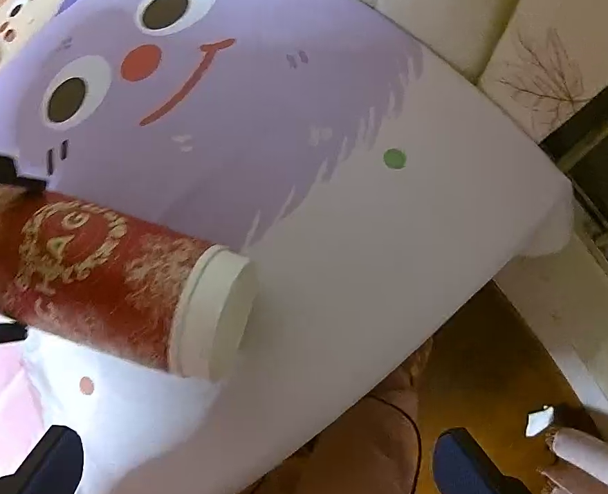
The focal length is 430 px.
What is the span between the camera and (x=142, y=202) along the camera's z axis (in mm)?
273

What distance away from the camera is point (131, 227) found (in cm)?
20.2

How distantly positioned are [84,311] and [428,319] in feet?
0.608

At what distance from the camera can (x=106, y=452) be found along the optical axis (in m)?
0.244

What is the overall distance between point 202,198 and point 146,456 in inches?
6.86

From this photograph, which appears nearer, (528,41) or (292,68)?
(528,41)

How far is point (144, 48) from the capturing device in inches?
11.87

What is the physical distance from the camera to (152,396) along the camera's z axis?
0.248 meters

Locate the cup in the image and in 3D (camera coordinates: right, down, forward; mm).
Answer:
(94, 267), at (-98, 7, 184)

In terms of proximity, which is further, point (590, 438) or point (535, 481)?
point (535, 481)

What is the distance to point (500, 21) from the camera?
198 millimetres

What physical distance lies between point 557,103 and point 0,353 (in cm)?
42.6

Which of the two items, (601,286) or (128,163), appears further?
(601,286)

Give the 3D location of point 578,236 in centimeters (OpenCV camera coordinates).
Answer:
(44.1, -3.4, 58.2)

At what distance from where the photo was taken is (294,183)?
0.858 ft

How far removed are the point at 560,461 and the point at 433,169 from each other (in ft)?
2.948

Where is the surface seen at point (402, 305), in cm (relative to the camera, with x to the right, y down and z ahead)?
(5.7, 3.2, 24.0)

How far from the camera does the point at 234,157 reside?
0.270 m
